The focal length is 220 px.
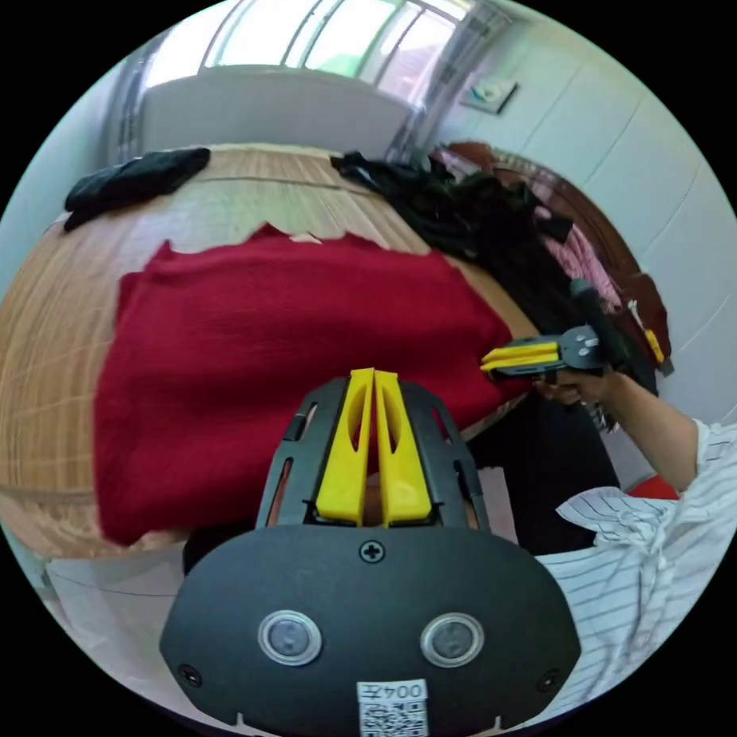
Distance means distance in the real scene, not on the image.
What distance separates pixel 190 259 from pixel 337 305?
0.253m

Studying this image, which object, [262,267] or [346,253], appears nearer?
[262,267]

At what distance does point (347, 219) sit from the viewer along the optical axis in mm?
590

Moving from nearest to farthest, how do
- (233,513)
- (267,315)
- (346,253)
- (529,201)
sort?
(233,513), (267,315), (346,253), (529,201)

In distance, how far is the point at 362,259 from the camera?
0.404 m

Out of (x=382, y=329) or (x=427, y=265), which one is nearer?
(x=382, y=329)

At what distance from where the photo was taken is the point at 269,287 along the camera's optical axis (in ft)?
0.913

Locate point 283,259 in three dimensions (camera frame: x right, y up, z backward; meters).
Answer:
(-0.135, 0.172, -0.317)

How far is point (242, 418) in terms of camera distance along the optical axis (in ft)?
0.644

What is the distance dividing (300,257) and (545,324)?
0.851 meters

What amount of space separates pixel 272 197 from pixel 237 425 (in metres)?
0.684

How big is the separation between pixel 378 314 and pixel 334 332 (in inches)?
3.21

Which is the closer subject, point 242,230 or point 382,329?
point 382,329

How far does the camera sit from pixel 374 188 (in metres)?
0.835

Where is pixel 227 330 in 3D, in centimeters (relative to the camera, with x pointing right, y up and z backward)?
(-16.0, 4.4, -22.7)

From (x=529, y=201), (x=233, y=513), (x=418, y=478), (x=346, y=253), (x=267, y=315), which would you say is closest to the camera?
(x=418, y=478)

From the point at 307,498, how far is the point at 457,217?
106.8 cm

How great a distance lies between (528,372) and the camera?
11.71 inches

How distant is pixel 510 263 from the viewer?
74.4 cm

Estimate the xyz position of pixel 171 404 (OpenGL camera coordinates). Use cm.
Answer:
(-19.2, -3.3, -16.8)

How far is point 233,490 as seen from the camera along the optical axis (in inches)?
6.53

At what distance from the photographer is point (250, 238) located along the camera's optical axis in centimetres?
35.0

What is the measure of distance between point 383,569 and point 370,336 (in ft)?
0.900
